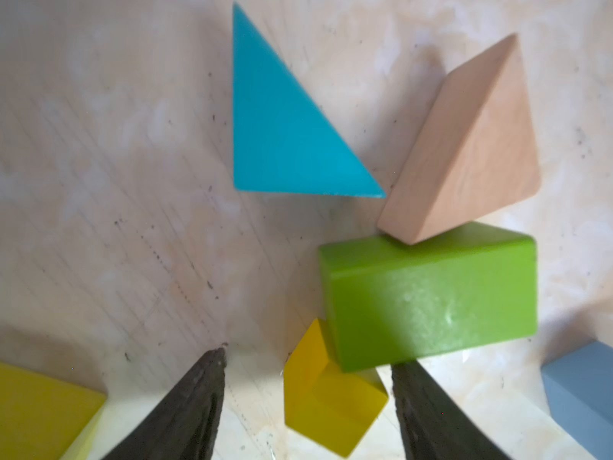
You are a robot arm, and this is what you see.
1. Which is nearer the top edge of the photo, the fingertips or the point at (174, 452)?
the fingertips
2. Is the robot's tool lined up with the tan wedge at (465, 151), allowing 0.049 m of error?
no
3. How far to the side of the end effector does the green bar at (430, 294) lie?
3.5 cm to the right
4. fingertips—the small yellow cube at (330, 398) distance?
1.9 cm
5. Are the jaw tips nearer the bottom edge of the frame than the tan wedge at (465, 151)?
yes
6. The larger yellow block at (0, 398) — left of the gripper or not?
yes
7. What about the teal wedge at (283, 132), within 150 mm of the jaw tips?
yes
